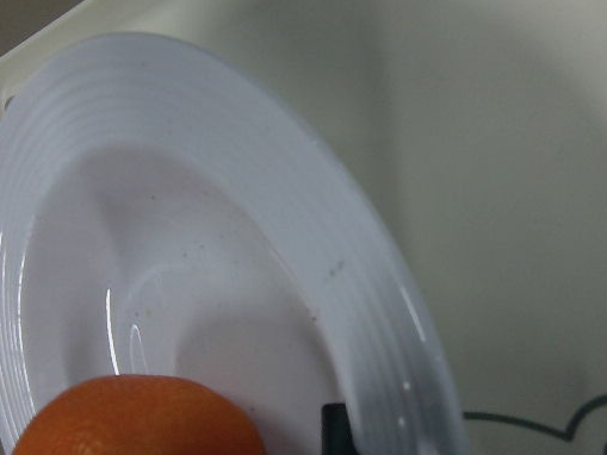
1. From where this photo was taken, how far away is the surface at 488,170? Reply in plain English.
14.9 centimeters.
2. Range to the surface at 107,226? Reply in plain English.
19.6 centimeters, roughly.
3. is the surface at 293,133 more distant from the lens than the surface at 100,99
No
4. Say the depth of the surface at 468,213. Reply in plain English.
Looks like 15.4 centimeters.
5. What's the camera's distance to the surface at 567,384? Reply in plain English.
Looks like 14.1 centimeters.
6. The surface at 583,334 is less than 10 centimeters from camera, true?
No
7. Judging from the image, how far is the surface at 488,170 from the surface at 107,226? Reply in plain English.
About 12.8 centimeters apart.
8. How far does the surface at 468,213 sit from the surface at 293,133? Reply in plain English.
Straight line: 6.1 centimeters.
